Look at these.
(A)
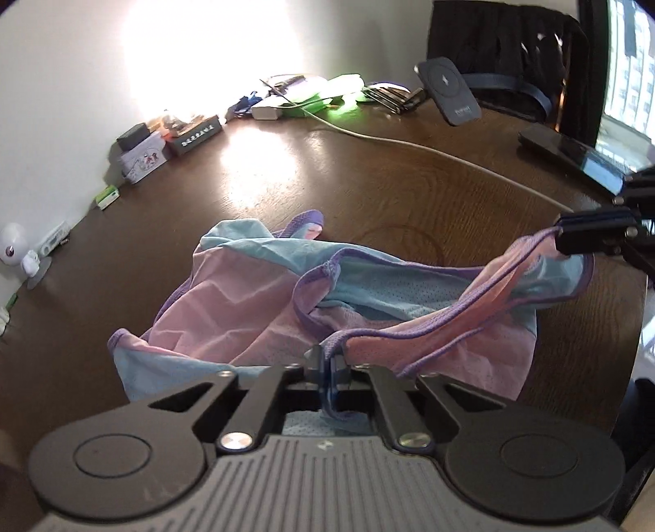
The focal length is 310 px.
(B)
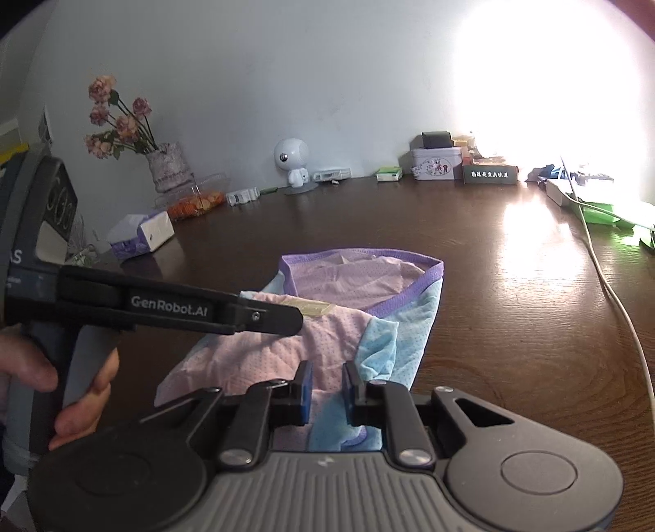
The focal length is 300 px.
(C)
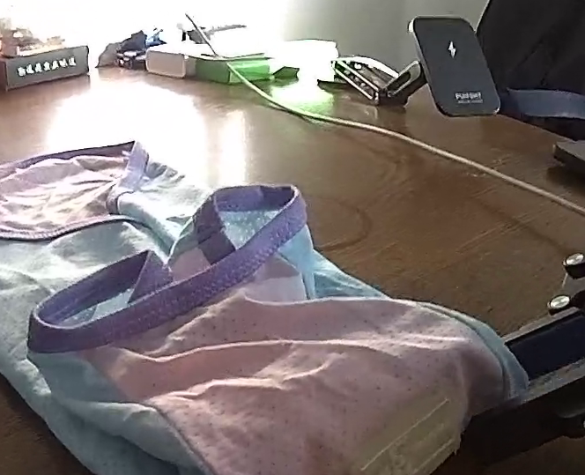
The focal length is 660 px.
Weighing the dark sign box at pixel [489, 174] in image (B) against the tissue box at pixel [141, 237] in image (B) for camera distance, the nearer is the dark sign box.
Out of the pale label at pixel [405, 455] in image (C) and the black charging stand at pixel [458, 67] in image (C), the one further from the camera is the black charging stand.
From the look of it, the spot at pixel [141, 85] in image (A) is 45.8 centimeters from the camera.
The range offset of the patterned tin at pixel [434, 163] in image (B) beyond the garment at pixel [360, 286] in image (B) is 25.3 centimeters.
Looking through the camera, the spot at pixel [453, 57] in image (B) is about 44.1 centimeters away.
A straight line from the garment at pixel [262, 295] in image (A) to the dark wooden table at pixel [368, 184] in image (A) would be 16.1 centimeters long.
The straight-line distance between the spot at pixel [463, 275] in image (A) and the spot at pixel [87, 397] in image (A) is 33.8 centimeters.
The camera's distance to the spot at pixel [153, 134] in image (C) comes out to 50.6 centimeters.
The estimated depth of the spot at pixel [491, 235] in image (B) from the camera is 31.5 centimeters.
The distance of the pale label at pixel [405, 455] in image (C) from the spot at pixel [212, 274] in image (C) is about 8.1 centimeters.
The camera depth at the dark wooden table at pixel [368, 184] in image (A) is 29.6 centimeters.
